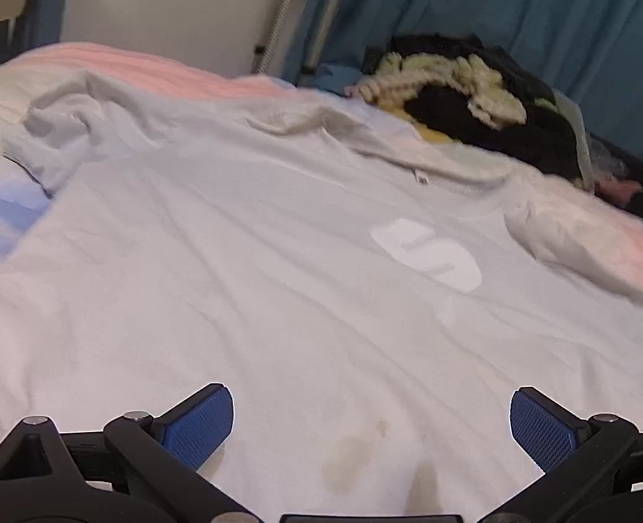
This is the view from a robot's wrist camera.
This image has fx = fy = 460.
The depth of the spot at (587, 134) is 57.6in.
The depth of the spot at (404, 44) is 56.6in.
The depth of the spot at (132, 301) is 8.9in.
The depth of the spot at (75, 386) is 7.2in.
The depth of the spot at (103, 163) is 11.7in.
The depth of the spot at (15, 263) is 8.4in.
